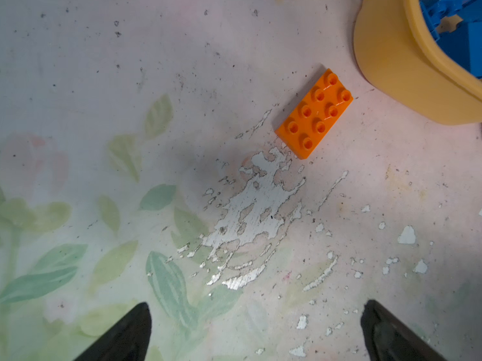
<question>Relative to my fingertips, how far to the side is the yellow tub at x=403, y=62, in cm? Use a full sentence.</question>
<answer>The left/right gap between the gripper fingers and the yellow tub at x=403, y=62 measures 10.1cm right.</answer>
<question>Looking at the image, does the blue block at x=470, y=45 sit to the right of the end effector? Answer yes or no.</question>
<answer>yes</answer>
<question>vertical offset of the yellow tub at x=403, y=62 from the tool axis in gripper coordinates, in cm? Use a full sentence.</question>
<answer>The up/down move of the end effector in its own frame that lines it up with the yellow tub at x=403, y=62 is 9.1cm up.</answer>
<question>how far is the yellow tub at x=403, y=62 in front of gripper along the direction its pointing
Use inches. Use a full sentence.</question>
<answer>The gripper's remaining advance to be level with the yellow tub at x=403, y=62 is 3.9in.</answer>
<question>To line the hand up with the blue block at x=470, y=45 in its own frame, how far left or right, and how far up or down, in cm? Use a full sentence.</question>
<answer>The in-plane displacement from the gripper axis to the blue block at x=470, y=45 amounts to 16.9cm right and 10.3cm up.</answer>
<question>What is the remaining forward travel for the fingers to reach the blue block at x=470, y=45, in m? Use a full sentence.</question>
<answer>Along where the gripper points, the separation between its tips and the blue block at x=470, y=45 is 0.132m.</answer>
